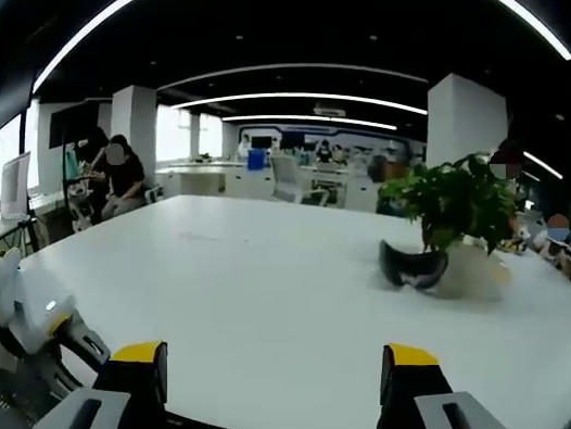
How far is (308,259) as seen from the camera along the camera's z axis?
22.25 inches

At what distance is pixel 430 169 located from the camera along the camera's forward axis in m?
0.507

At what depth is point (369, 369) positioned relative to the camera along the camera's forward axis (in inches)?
9.45

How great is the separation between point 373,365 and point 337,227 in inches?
23.96

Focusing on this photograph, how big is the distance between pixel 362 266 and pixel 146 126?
405.8 centimetres

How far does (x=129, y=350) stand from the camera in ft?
0.246

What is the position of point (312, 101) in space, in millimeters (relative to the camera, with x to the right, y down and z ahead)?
(607, -2494, 4590)

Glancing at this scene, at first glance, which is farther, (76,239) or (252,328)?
(76,239)

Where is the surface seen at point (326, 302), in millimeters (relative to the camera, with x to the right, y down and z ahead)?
(76, 160, 394)

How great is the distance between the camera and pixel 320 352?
0.275 meters

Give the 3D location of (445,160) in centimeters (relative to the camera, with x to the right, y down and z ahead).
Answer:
(197.8, -71.6, 227.4)

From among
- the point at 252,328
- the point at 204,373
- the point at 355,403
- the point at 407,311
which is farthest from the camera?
the point at 407,311

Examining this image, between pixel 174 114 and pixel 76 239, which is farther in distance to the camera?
pixel 174 114

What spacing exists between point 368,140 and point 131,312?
16.365 ft

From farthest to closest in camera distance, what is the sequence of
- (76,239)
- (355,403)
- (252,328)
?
(76,239)
(252,328)
(355,403)

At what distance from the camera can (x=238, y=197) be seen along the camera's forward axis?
9.364ft

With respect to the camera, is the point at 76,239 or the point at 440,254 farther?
the point at 76,239

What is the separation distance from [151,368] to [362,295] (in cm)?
41.8

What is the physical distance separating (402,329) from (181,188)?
3257 mm

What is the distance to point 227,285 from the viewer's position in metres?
0.430

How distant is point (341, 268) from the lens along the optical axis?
52.2 cm

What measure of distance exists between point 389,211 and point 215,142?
3.817 m

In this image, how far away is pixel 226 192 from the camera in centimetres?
292.8
